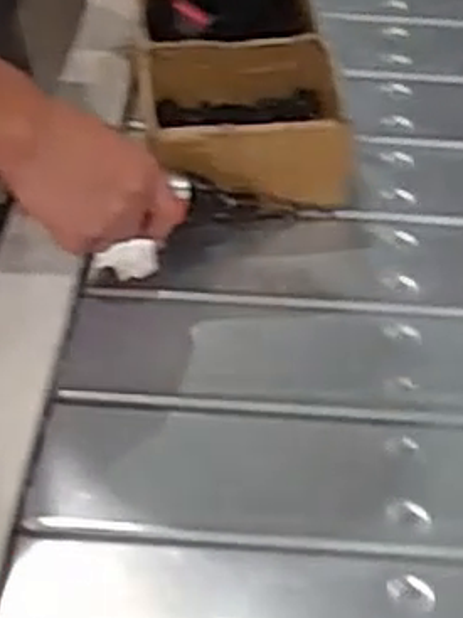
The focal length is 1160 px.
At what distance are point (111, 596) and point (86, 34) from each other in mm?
652

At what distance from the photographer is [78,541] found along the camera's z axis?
70.2cm

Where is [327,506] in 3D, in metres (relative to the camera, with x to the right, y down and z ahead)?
(0.059, 0.119, 0.713)

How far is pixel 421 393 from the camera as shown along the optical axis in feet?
2.561

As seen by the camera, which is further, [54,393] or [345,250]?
[345,250]

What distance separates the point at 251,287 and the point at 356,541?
0.231m

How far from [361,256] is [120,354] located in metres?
0.201

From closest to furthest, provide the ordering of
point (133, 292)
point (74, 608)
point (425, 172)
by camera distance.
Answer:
1. point (74, 608)
2. point (133, 292)
3. point (425, 172)

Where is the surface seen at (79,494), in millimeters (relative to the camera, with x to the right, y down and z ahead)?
(-92, 112, 722)

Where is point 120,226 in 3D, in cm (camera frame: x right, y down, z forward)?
(-7.5, -5.6, 78.2)

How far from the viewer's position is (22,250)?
87.1 centimetres

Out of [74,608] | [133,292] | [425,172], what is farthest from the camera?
[425,172]

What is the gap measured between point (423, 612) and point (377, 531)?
0.058 meters

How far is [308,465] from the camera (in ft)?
2.421

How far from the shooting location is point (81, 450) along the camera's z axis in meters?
0.749

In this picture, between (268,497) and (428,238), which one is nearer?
(268,497)

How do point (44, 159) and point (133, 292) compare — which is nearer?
point (44, 159)

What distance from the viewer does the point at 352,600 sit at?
0.670 m

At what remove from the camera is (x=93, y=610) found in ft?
2.189

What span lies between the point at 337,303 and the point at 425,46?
397 millimetres

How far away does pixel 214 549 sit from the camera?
27.37 inches

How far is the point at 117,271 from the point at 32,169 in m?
0.165

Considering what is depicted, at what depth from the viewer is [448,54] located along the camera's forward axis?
1112 mm
